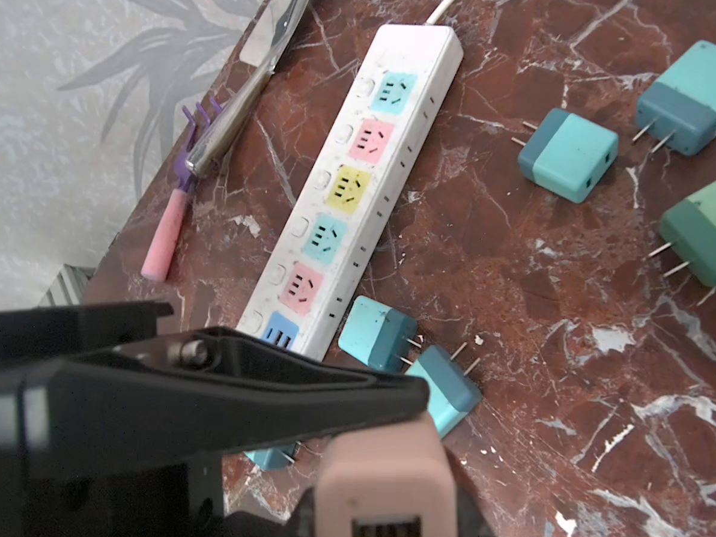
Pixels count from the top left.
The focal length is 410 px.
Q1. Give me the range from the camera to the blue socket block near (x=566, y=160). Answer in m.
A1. 0.253

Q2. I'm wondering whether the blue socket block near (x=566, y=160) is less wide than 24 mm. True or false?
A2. False

